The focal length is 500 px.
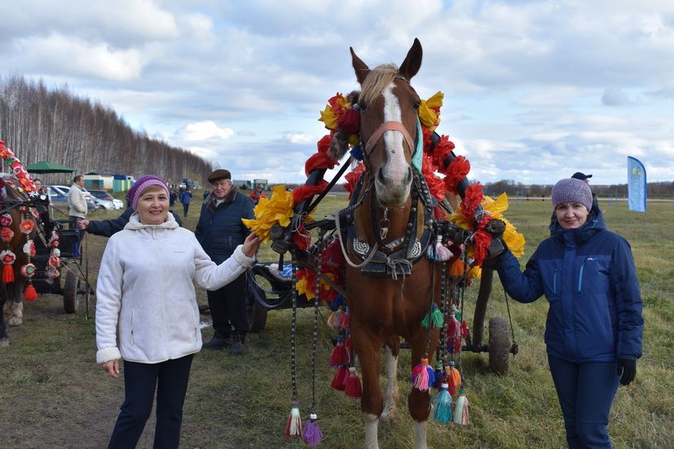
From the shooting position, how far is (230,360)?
537cm

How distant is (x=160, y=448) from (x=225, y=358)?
2.68 m

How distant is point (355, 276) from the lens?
10.5 feet

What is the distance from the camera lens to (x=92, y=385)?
4629mm

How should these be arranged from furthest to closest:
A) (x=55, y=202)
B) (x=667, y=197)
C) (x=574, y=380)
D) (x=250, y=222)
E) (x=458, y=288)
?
(x=667, y=197)
(x=55, y=202)
(x=458, y=288)
(x=250, y=222)
(x=574, y=380)

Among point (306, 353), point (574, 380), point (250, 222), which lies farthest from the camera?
point (306, 353)

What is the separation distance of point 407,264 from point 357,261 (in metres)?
0.35

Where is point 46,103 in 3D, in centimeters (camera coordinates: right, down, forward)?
(-3144, -1303, 5419)

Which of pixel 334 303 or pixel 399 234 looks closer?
pixel 399 234

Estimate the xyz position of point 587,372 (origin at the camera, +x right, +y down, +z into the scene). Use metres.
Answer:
(1.26, 0.75, 2.53)

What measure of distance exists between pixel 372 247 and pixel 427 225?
0.37 m

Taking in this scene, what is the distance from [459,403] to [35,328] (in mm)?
5560

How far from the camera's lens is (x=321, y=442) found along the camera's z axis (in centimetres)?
363

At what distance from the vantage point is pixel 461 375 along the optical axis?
135 inches

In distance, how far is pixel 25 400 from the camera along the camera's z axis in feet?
13.9

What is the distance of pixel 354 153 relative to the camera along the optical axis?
3.17m

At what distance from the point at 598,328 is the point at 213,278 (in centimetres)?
207

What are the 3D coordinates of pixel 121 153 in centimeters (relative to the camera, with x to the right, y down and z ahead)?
(-2958, -975, 6894)

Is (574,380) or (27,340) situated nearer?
(574,380)

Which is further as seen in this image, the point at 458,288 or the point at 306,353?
the point at 306,353

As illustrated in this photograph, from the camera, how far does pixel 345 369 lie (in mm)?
3586

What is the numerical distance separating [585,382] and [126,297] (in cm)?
241

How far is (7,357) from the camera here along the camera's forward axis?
207 inches
